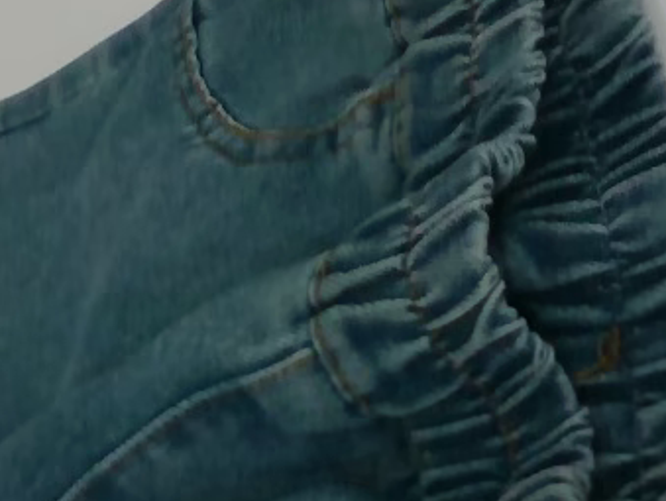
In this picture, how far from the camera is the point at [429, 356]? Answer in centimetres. 24.3
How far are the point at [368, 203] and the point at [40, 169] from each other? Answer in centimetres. 15.6
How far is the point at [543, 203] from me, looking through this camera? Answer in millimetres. 249
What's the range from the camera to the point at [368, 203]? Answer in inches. 10.9
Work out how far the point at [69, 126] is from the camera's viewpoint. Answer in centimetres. 38.6
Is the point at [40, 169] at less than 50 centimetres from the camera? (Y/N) Y
